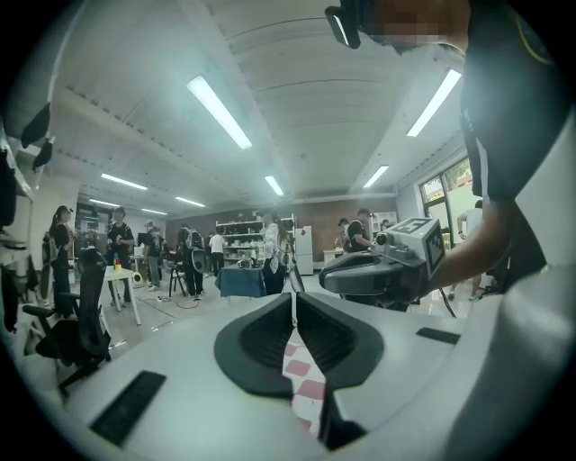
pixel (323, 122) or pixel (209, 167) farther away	pixel (209, 167)
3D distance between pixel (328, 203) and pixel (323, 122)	2.98 m
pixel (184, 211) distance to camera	4.96 m
